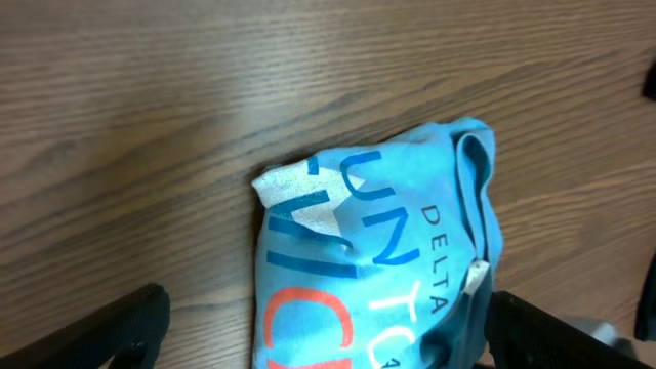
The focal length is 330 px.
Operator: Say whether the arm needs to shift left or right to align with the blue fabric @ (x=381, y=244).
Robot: right
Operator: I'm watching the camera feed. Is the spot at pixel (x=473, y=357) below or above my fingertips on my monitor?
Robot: below
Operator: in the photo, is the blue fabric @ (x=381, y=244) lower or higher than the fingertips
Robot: higher
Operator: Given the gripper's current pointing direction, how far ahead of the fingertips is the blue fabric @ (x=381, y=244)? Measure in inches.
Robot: 3
